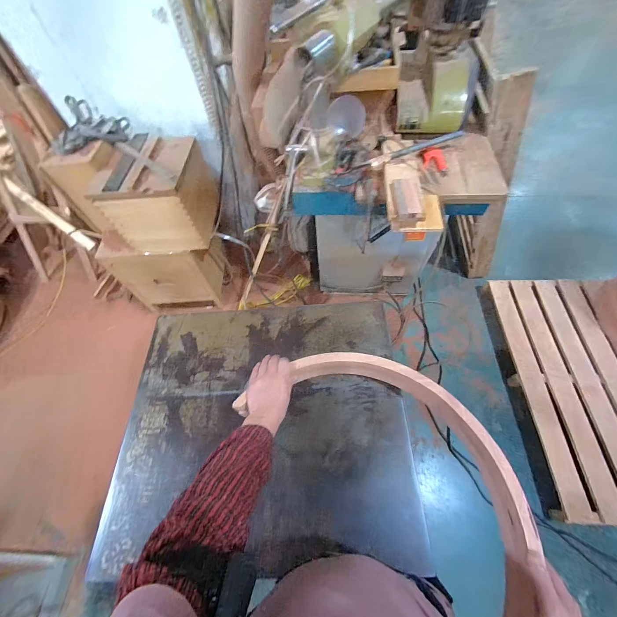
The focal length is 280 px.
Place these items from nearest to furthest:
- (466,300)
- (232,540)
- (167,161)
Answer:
(232,540) → (167,161) → (466,300)

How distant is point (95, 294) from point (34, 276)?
645 mm

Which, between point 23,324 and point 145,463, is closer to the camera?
point 145,463

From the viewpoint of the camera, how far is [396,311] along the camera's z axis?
1628 mm

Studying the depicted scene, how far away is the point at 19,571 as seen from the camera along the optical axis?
101.0 cm

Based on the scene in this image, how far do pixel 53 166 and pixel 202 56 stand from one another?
0.736 metres

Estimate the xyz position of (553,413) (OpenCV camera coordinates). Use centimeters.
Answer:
(108.7, 46.6, 125.2)

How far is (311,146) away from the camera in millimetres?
900

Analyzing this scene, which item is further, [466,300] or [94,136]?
[466,300]

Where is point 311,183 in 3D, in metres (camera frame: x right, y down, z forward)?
(0.010, -0.445, 1.005)

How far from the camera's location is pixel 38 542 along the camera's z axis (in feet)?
3.912

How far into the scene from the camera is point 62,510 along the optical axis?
1.272 metres

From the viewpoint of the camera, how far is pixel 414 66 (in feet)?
3.512

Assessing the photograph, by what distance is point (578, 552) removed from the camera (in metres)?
1.127

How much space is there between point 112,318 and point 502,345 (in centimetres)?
220.4

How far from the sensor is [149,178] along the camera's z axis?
1.065 meters

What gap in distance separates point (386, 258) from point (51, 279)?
2.301 metres

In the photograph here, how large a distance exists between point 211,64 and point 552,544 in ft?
7.941

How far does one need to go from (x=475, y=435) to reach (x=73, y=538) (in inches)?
65.64

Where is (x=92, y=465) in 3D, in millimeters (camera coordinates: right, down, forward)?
(-1059, 771, 1383)

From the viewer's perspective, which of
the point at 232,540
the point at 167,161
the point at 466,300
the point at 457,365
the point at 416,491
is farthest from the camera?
the point at 466,300

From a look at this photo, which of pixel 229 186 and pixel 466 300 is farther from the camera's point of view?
pixel 466 300

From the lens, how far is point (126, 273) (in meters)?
1.393
